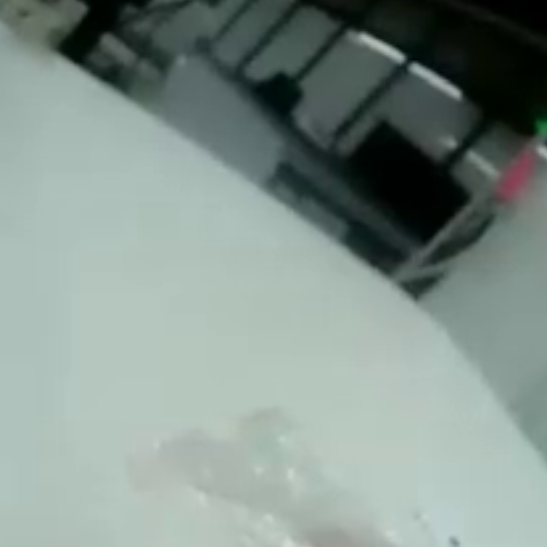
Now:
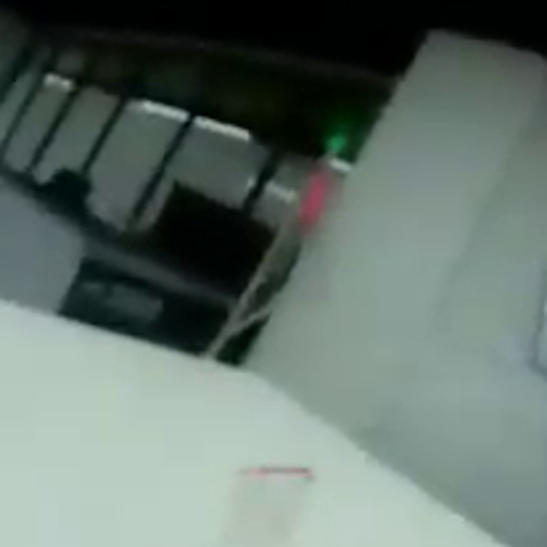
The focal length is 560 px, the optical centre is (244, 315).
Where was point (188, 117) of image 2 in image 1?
[405, 61]
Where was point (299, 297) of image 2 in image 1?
[480, 265]
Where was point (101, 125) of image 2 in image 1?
[318, 45]
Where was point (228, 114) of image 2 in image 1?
[446, 69]
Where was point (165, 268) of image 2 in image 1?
[356, 196]
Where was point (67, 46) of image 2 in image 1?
out of view
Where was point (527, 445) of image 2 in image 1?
out of view
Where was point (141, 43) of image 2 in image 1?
out of view
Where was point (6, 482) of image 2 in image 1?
[228, 332]
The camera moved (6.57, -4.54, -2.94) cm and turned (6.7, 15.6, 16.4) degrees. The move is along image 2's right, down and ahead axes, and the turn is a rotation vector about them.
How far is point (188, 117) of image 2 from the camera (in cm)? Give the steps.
Same point in image 1: (405, 61)
Lens distortion: too large to triangulate
Estimated depth ~ 413.8 cm
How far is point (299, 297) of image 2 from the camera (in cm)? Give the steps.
Same point in image 1: (480, 265)
Lens distortion: too large to triangulate
Estimated depth ~ 268.9 cm
